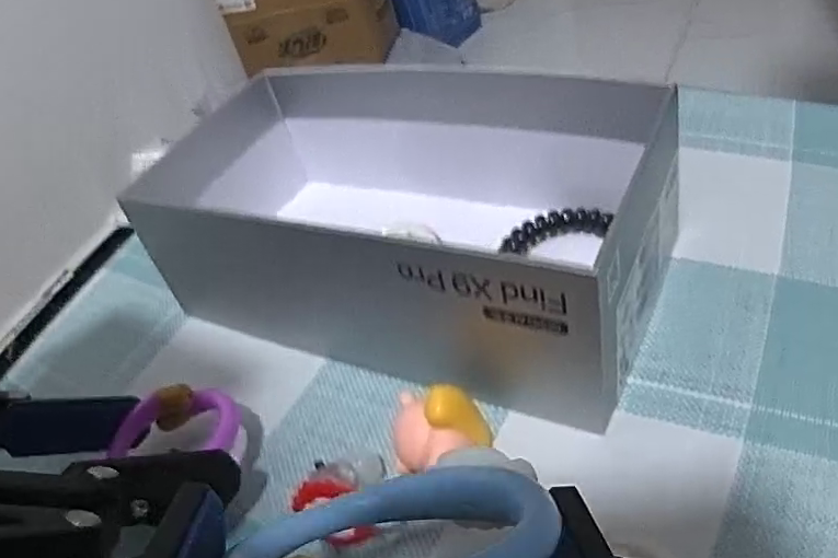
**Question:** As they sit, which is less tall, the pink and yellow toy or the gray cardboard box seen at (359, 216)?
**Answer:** the pink and yellow toy

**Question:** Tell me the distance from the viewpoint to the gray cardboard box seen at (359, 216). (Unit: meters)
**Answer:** 0.290 meters

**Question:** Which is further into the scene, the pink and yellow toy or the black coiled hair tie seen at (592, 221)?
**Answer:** the black coiled hair tie

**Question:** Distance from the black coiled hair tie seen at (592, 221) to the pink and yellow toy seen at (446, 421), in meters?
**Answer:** 0.108 meters

